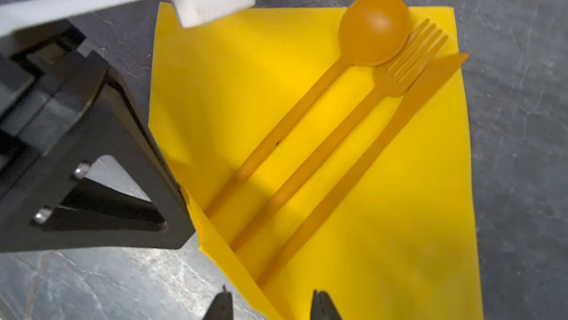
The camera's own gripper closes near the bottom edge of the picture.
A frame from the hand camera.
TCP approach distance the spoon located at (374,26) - 5.5 inches.
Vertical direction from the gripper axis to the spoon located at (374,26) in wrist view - Up.
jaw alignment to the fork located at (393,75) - 3.2 inches to the right, 1.0 inches up.
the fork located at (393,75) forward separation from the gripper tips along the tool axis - 5.2 inches.
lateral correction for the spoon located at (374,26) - Right.
